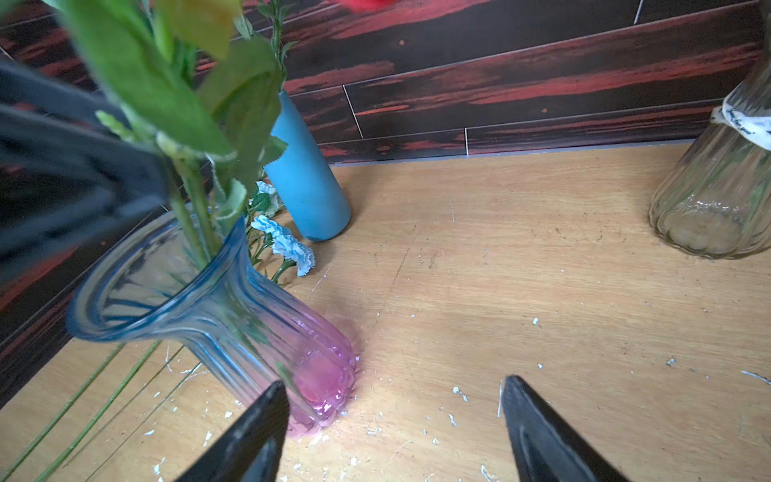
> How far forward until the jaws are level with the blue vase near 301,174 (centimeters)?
33.5 centimetres
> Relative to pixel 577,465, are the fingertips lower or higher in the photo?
higher
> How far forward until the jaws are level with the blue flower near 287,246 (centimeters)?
29.0 centimetres
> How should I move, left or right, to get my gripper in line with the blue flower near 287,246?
left
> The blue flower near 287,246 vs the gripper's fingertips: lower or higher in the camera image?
higher
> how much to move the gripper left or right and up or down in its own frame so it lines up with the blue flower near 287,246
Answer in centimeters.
15.5 centimetres to the left, 10.1 centimetres down
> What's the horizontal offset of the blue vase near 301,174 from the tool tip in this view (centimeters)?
13.5 centimetres to the left
